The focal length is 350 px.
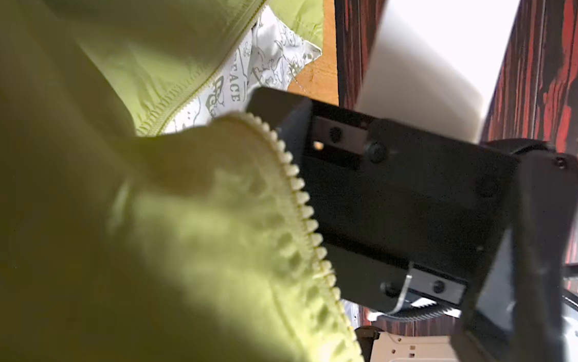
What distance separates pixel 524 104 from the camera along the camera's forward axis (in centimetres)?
61.4

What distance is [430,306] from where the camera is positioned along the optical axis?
0.441 ft

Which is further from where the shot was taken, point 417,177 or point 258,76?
point 258,76

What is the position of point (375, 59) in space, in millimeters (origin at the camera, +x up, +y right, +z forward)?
(39, 31, 125)

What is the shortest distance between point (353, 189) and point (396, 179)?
0.016 metres

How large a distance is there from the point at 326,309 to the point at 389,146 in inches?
2.58

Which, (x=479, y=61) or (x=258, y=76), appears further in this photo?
(x=258, y=76)

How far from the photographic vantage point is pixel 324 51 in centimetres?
66.1

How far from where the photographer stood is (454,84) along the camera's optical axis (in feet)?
0.379

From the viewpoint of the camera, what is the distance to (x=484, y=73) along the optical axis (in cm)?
10.9

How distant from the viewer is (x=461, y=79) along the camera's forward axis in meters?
0.113

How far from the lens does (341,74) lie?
771 millimetres

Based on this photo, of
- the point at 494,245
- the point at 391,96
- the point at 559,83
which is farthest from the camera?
the point at 559,83

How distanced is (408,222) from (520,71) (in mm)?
656

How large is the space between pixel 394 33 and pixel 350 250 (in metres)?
0.071

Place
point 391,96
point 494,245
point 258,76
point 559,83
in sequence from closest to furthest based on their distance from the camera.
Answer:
point 494,245 < point 391,96 < point 258,76 < point 559,83

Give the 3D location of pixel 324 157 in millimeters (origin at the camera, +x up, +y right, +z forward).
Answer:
(8, 14, 130)

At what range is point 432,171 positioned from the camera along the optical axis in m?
0.115

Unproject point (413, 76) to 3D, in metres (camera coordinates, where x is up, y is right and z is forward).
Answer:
(0.033, 0.044, 0.120)

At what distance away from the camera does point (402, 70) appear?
12.1cm

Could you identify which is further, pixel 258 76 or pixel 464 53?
pixel 258 76

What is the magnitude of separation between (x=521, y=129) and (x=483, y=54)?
64.4 cm

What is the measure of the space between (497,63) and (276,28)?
0.394 metres
